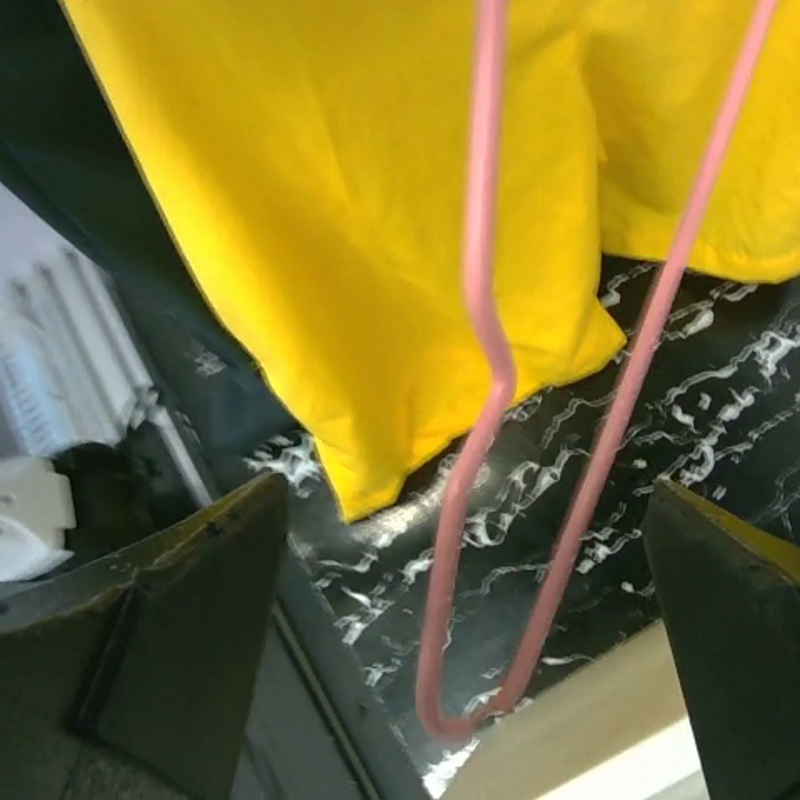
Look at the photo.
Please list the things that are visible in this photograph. The photograph shows a yellow fabric item, a pink bent rod resembling part of a clothes hanger, a black surface with white veining, dark gripper fingers, dark material, and some white and beige objects.
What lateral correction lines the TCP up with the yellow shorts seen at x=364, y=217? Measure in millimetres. left 44
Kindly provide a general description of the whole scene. A bright yellow fabric item lies across the upper part of the view, with a pink bent rod passing in front of it. Beneath them is a black surface with white, marble-like veining. Dark gripper fingers appear at the lower left and lower right, with white objects at the left edge and a beige object at the bottom.
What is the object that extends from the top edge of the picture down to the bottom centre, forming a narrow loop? A pink bent rod, resembling a clothes hanger
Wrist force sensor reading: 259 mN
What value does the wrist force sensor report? 259 mN
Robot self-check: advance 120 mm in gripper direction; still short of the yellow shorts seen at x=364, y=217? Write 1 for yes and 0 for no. 1
